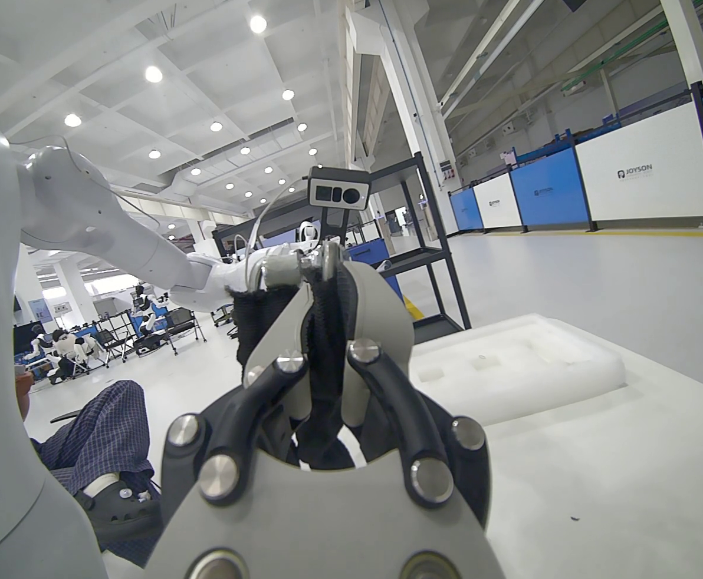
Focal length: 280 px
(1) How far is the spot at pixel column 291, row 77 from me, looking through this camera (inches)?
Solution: Somewhere near 173.9 in.
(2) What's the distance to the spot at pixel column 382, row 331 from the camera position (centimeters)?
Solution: The camera is 9.5 cm from the spot at pixel column 382, row 331.
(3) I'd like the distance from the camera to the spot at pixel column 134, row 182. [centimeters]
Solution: It's about 510.1 cm away.
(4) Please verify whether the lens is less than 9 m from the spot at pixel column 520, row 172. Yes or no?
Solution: Yes
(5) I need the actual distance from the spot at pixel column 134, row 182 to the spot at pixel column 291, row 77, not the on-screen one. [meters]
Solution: About 3.580 m.
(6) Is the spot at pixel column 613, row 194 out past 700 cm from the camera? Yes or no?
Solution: No
